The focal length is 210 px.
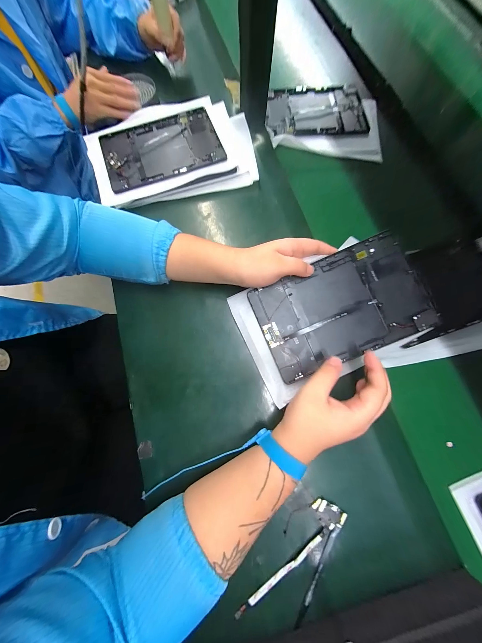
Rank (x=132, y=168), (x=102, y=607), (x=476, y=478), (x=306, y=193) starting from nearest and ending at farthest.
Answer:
(x=102, y=607) < (x=476, y=478) < (x=132, y=168) < (x=306, y=193)

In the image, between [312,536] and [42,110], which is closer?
[312,536]

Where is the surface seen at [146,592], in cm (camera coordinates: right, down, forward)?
(-9.6, 27.5, 21.2)

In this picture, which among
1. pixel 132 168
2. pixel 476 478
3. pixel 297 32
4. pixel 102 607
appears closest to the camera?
pixel 102 607

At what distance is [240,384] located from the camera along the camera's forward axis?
0.341 metres

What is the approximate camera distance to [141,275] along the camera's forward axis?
352mm

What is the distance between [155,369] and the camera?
34.2 cm

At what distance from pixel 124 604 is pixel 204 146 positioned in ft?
2.248

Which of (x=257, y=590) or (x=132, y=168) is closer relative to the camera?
(x=257, y=590)

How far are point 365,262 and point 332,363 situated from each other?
0.167 m

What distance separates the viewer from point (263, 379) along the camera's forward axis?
0.325m

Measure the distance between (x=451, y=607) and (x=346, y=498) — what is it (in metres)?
0.129

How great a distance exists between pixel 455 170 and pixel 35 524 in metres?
1.366

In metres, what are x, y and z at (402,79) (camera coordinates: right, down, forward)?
(0.688, -1.030, 0.889)

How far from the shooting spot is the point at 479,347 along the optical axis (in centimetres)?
34.6

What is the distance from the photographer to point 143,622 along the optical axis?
203 millimetres

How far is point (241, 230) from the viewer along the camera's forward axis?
49.1 cm

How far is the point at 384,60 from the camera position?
0.923 metres

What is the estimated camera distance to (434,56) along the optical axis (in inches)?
29.89

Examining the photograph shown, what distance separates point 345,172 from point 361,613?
2.337 ft

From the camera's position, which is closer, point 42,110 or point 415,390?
point 415,390

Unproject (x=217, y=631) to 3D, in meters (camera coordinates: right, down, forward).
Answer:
(-0.031, 0.409, 0.275)

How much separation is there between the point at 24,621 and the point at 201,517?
0.503 feet
